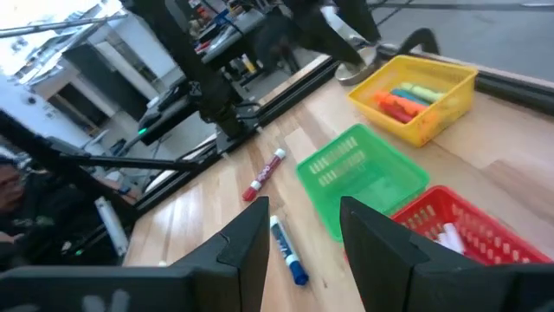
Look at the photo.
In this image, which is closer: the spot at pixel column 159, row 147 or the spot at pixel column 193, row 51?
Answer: spot at pixel column 193, row 51
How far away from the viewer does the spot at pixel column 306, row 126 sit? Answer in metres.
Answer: 0.58
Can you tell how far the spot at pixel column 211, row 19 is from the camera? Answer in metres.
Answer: 1.40
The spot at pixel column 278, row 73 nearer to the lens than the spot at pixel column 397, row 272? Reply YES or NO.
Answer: NO
